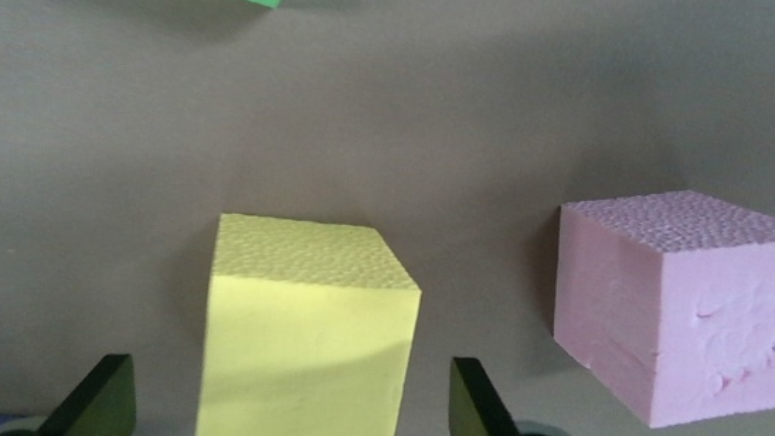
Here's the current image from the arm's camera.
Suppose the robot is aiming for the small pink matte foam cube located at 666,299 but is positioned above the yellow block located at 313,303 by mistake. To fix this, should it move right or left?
Right

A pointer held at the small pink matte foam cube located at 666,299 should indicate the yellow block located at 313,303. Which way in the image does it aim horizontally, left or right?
Left

